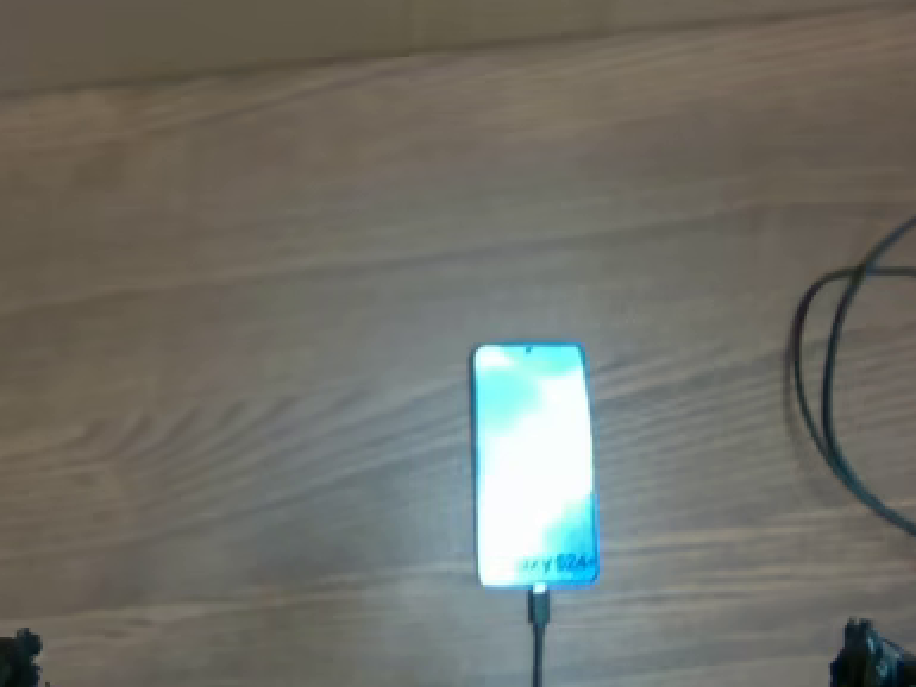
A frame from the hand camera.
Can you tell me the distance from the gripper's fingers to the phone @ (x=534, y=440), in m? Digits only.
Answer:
0.417
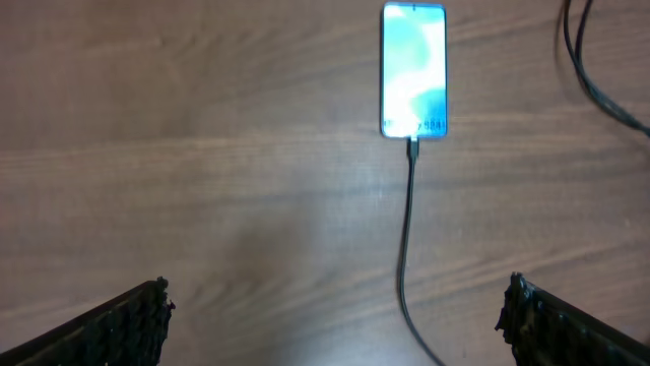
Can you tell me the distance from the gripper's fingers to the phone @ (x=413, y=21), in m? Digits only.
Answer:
0.378
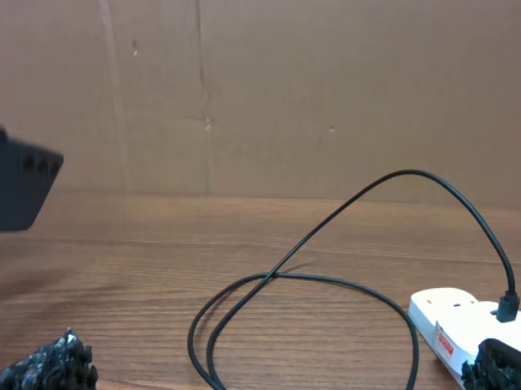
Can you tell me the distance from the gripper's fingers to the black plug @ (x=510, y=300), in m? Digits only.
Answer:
0.246
